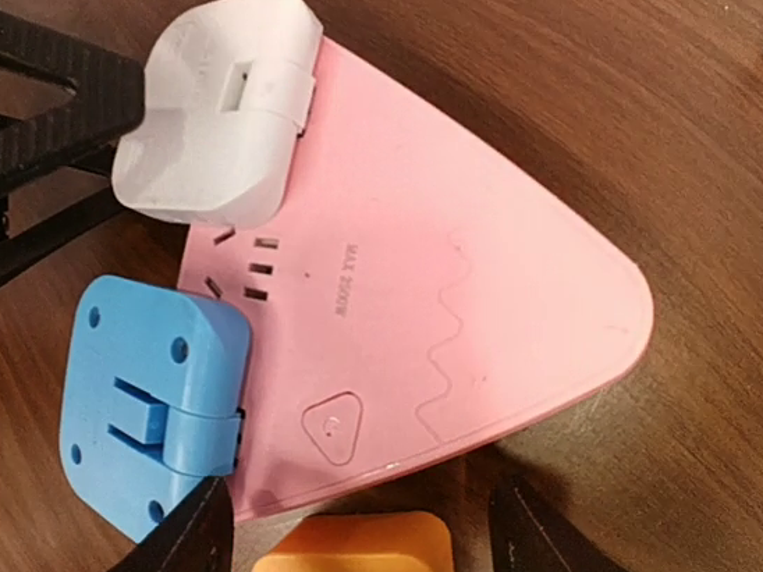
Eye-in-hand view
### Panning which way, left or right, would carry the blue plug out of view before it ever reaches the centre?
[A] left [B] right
[B]

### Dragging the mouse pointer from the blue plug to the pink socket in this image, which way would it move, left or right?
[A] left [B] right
[B]

